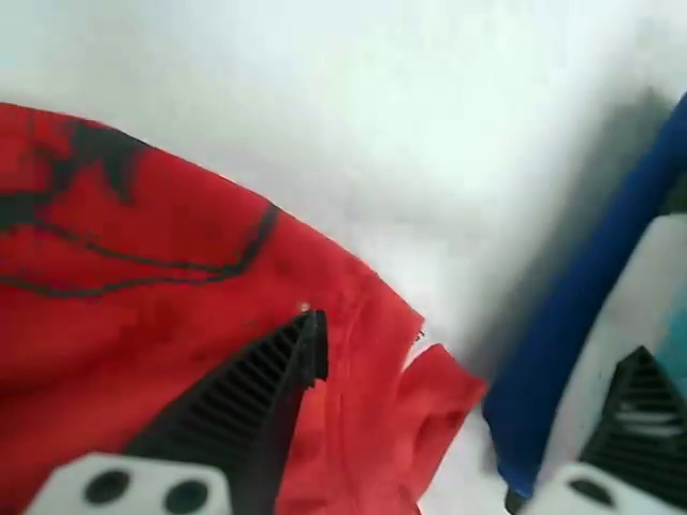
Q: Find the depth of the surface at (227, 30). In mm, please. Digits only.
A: 149
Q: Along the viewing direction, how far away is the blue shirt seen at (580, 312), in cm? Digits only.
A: 15.3
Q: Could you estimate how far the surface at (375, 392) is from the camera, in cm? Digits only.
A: 15.0
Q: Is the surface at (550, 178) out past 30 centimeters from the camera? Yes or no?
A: No
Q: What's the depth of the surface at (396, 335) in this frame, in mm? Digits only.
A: 150
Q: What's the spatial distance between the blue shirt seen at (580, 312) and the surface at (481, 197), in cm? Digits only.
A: 4.7
